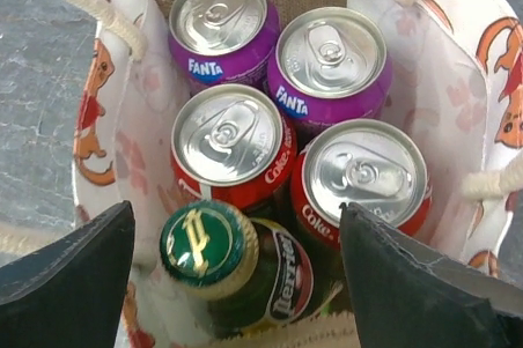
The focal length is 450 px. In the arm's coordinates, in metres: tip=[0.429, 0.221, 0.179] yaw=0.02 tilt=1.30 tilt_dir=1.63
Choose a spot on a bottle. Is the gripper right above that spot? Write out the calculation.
Bottle: pixel (238, 263)
Going straight down, the gripper lands at: (235, 216)
Error right in the image ≈ 0.004 m
Error up in the image ≈ -0.019 m
Image right, in the arm's axes = (cos(yaw), sin(yaw)) = (cos(0.02), sin(0.02)) = (1.000, 0.020)
Image up, in the arm's axes = (-sin(yaw), cos(yaw)) = (-0.020, 1.000)
Move = error right × image right + error up × image up = 0.004 × (1.000, 0.020) + (-0.019) × (-0.020, 1.000) = (0.004, -0.019) m
Target = tip + move = (0.429, 0.221) + (0.004, -0.019) = (0.433, 0.202) m
Length of the move = √(0.004² + (-0.019)²) = 0.019 m
Lined up (within 0.02 m)? 0.019 < 0.02, so yes
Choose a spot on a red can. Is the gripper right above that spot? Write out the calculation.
Red can: pixel (234, 143)
Going straight down, the gripper lands at: (235, 216)
Error right in the image ≈ -0.009 m
Error up in the image ≈ 0.051 m
Image right, in the arm's axes = (cos(yaw), sin(yaw)) = (cos(0.02), sin(0.02)) = (1.000, 0.020)
Image up, in the arm's axes = (-sin(yaw), cos(yaw)) = (-0.020, 1.000)
Move = error right × image right + error up × image up = -0.009 × (1.000, 0.020) + 0.051 × (-0.020, 1.000) = (-0.010, 0.051) m
Target = tip + move = (0.429, 0.221) + (-0.010, 0.051) = (0.419, 0.272) m
Length of the move = √((-0.010)² + 0.051²) = 0.052 m
Lined up (within 0.02 m)? 0.052 ≥ 0.02, so no
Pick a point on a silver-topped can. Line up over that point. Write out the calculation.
Silver-topped can: pixel (223, 22)
Going straight down, the gripper lands at: (235, 216)
Error right in the image ≈ -0.015 m
Error up in the image ≈ 0.124 m
Image right, in the arm's axes = (cos(yaw), sin(yaw)) = (cos(0.02), sin(0.02)) = (1.000, 0.020)
Image up, in the arm's axes = (-sin(yaw), cos(yaw)) = (-0.020, 1.000)
Move = error right × image right + error up × image up = -0.015 × (1.000, 0.020) + 0.124 × (-0.020, 1.000) = (-0.017, 0.124) m
Target = tip + move = (0.429, 0.221) + (-0.017, 0.124) = (0.412, 0.345) m
Length of the move = √((-0.017)² + 0.124²) = 0.125 m
Lined up already (within 0.02 m)? 0.125 ≥ 0.02, so no
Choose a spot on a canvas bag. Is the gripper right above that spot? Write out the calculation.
Canvas bag: pixel (455, 36)
Going straight down, the gripper lands at: (235, 216)
Error right in the image ≈ 0.099 m
Error up in the image ≈ 0.097 m
Image right, in the arm's axes = (cos(yaw), sin(yaw)) = (cos(0.02), sin(0.02)) = (1.000, 0.020)
Image up, in the arm's axes = (-sin(yaw), cos(yaw)) = (-0.020, 1.000)
Move = error right × image right + error up × image up = 0.099 × (1.000, 0.020) + 0.097 × (-0.020, 1.000) = (0.097, 0.099) m
Target = tip + move = (0.429, 0.221) + (0.097, 0.099) = (0.526, 0.320) m
Length of the move = √(0.097² + 0.099²) = 0.139 m
Lined up (within 0.02 m)? 0.139 ≥ 0.02, so no
